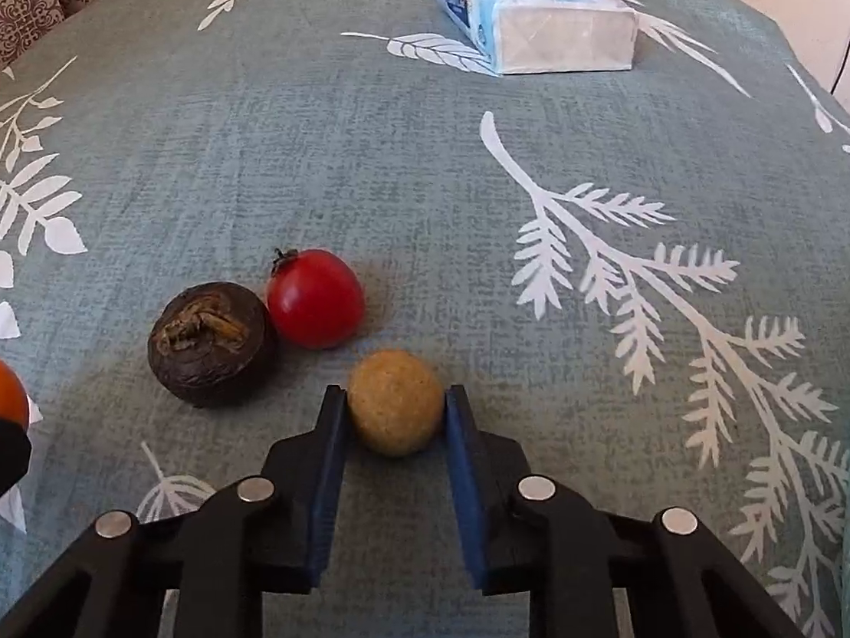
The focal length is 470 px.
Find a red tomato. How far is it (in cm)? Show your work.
Pixel: (315, 298)
Opposite edges: (315, 248), (315, 350)
Apparent size = 350 − 248 = 102 px
Actual size ≈ 3.0 cm
Depth = focal length × actual size ÷ apparent size = 470 × 3.0 ÷ 102 = 13.8 cm
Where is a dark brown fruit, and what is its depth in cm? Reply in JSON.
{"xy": [211, 342], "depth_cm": 12.4}
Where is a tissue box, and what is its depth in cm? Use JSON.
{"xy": [539, 10], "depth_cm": 20.5}
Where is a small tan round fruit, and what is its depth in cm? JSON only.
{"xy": [396, 402], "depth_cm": 11.2}
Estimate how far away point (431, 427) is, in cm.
11.5
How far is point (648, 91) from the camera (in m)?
0.222
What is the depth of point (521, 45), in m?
0.220
